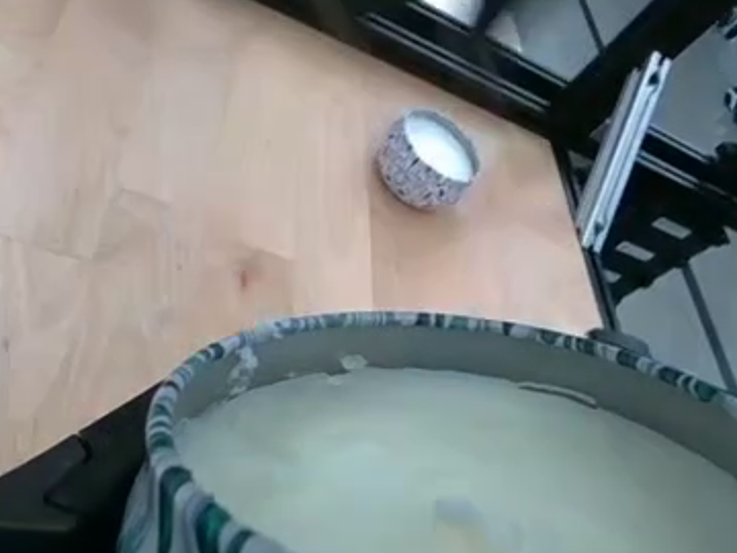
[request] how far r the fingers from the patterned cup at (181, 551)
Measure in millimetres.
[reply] approx 56 mm
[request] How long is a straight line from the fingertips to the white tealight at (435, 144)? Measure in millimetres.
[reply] roughly 307 mm
